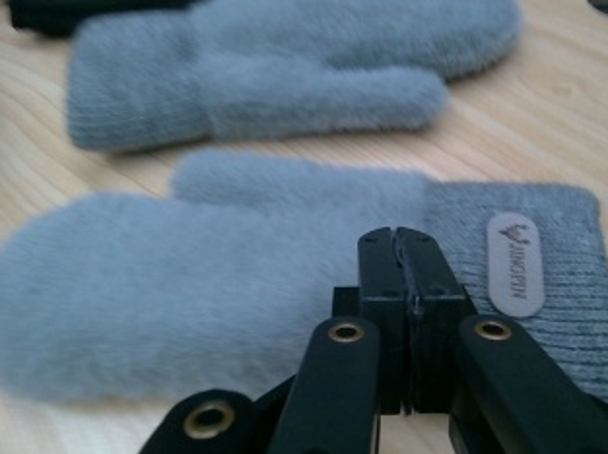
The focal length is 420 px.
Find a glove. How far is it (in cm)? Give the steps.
Location: (228, 70)
Opposite edges: (69, 83), (508, 50)
Apparent size = sqrt((508 - 69)**2 + (83 - 50)**2) = 440 px
Physical size ~ 21.2 cm
Depth = focal length * physical size / apparent size = 420 * 21.2 / 440 = 20.2 cm
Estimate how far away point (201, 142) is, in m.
0.209
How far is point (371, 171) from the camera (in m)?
0.167
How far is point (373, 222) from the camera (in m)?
0.143
